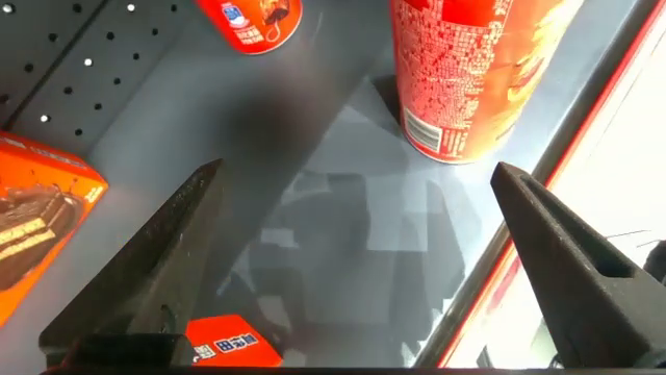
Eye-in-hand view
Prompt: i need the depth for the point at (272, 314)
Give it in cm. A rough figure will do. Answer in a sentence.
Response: The point at (272, 314) lies at roughly 19 cm from the camera.

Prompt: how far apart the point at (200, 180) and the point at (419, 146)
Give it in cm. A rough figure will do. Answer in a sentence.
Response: The estimated distance from the point at (419, 146) to the point at (200, 180) is 13 cm.

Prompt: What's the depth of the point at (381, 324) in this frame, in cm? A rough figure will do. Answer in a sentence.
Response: The point at (381, 324) appears at a camera distance of 18 cm.

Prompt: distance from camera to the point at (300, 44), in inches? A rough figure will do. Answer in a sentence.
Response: Looking through the camera, the point at (300, 44) is about 10 in away.

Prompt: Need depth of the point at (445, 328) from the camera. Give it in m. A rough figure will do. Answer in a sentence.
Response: The point at (445, 328) appears at a camera distance of 0.17 m.

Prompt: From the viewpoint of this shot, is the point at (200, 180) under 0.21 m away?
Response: Yes.

